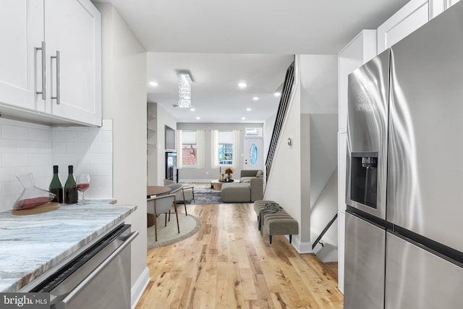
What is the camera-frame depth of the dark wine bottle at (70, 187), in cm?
154.5
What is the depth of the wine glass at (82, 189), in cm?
155.8
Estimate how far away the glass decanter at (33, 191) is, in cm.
133.4
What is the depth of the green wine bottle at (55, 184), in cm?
151.9
